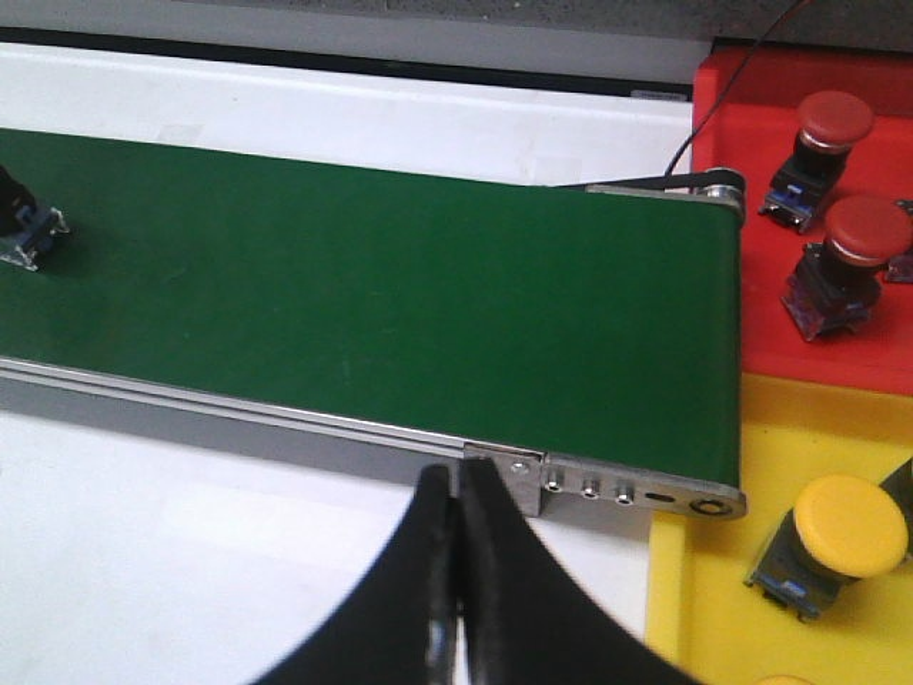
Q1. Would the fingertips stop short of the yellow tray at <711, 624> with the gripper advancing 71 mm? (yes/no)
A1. yes

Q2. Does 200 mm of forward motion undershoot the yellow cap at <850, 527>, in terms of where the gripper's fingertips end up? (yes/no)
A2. no

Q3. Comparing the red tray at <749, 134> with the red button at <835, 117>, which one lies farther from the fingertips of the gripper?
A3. the red tray

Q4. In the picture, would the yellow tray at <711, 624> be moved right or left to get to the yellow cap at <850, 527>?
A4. right

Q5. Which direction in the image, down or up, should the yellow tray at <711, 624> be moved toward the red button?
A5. up

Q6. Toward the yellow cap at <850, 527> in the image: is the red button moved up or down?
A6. down

